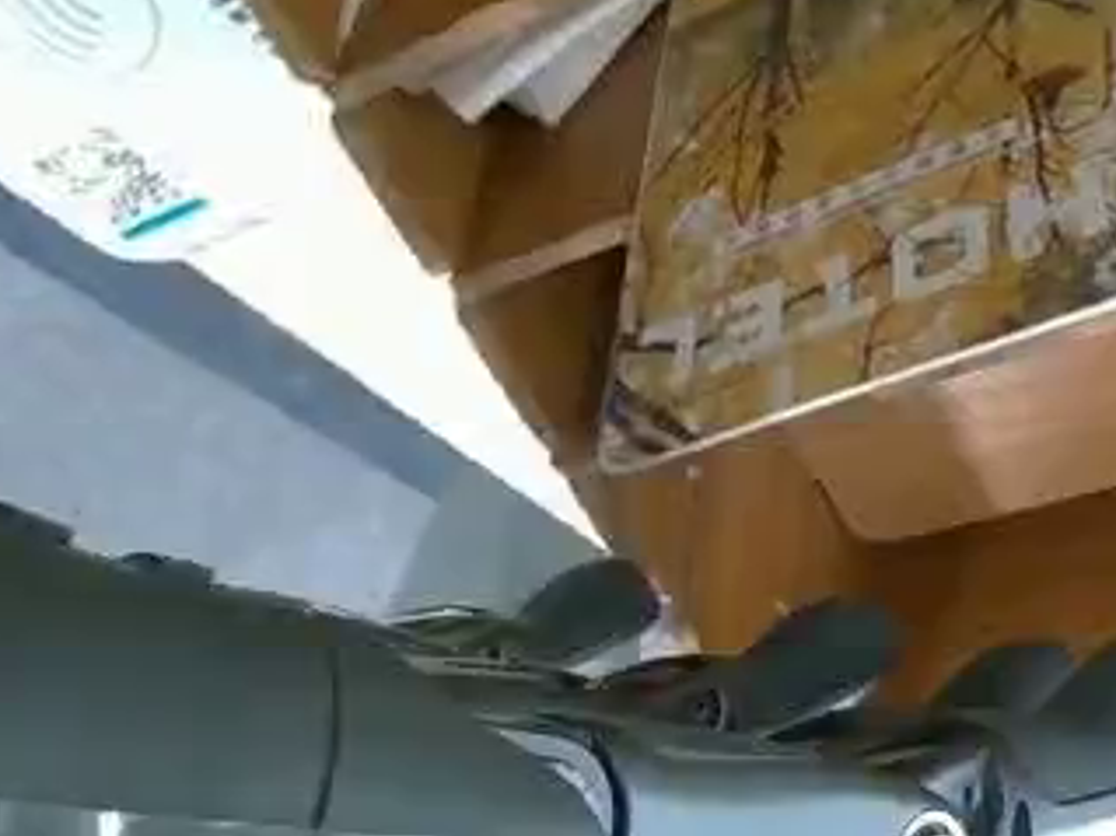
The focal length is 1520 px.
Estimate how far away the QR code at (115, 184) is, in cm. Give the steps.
Actual size ≈ 2.0 cm
Opposite edges: (67, 146), (166, 224)
Size in the image = √((166 - 67)² + (224 - 146)²) = 126 px
Distance = focal length · actual size / size in the image = 1520 · 2.0 / 126 = 24.1 cm
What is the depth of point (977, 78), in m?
0.133
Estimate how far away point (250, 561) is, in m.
2.152
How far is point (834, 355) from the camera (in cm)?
12.5
